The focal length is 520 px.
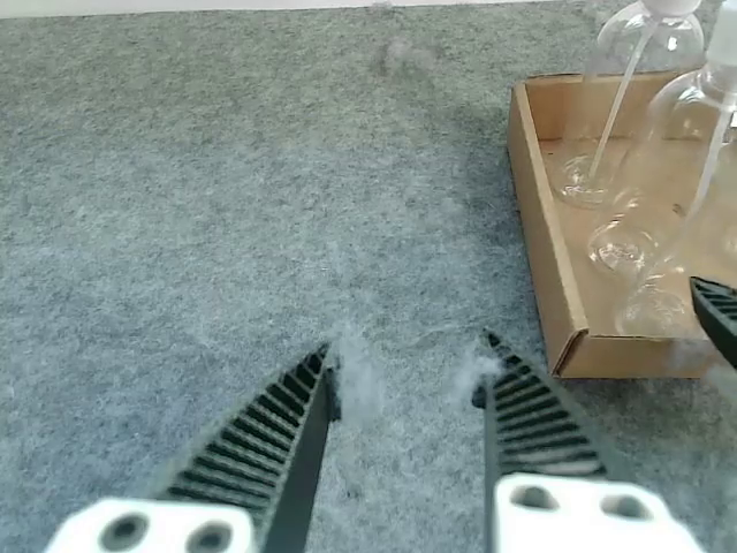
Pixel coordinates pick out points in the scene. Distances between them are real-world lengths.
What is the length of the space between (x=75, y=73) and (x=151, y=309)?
0.230 metres

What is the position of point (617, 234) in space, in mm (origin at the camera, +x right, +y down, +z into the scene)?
(126, -20, 262)

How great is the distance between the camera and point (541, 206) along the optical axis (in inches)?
8.93

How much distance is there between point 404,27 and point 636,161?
19.6 centimetres

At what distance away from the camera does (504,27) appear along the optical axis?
378 mm

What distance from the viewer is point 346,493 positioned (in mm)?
201

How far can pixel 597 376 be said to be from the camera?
0.216 m

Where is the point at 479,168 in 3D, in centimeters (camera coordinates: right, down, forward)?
(6.4, -6.1, 29.7)

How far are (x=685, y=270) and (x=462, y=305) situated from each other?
108mm

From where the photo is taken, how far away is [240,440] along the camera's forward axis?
0.096 metres

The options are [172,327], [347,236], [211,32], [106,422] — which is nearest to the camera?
[106,422]

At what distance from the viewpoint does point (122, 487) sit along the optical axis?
20.7 centimetres

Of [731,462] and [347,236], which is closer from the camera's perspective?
[731,462]

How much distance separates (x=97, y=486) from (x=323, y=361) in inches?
5.63

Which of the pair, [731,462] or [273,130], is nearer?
[731,462]

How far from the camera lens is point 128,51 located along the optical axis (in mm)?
391

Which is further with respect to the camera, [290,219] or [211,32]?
[211,32]

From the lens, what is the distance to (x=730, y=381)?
0.712 feet

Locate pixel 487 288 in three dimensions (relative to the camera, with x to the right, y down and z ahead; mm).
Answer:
(58, 6, 250)

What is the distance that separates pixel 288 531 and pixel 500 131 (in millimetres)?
278

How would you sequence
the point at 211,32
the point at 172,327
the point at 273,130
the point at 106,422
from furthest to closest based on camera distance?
the point at 211,32, the point at 273,130, the point at 172,327, the point at 106,422

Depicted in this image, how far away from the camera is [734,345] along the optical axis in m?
0.145

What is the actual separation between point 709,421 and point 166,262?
0.258 m
